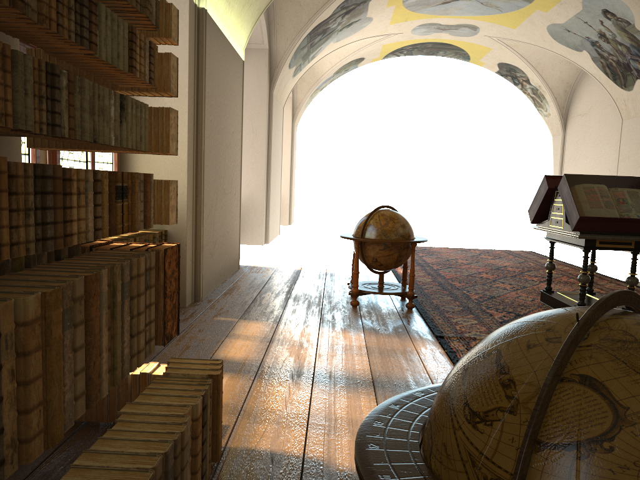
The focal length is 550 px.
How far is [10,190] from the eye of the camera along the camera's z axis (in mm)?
1723

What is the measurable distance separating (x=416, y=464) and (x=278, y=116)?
1626cm

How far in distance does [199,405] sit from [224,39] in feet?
23.8

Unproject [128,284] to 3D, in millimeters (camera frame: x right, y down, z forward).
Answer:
(-944, 166, 2730)

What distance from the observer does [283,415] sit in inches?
159

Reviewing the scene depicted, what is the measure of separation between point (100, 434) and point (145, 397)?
3.53 feet

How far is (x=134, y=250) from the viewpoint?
3.20 meters

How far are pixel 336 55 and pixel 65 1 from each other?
20.4 meters

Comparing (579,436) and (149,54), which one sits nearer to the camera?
(579,436)

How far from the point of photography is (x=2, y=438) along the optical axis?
172 centimetres

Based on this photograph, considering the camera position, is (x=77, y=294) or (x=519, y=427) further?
(x=77, y=294)

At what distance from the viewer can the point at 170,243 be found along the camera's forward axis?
3514 mm

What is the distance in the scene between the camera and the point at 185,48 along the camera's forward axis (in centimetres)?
705

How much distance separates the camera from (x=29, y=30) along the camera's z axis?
1.94 meters

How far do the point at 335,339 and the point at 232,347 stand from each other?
1.17 meters

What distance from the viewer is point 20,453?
1877mm

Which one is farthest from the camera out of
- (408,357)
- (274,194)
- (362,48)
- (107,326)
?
(362,48)

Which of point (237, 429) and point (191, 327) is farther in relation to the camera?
point (191, 327)

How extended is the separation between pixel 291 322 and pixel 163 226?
2.15m

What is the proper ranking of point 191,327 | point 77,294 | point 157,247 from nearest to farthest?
point 77,294 < point 157,247 < point 191,327

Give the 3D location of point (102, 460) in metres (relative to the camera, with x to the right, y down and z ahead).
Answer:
(-0.86, 0.83, 2.19)

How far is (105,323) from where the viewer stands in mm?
2470

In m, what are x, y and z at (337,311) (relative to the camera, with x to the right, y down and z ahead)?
(0.24, 0.82, 7.54)
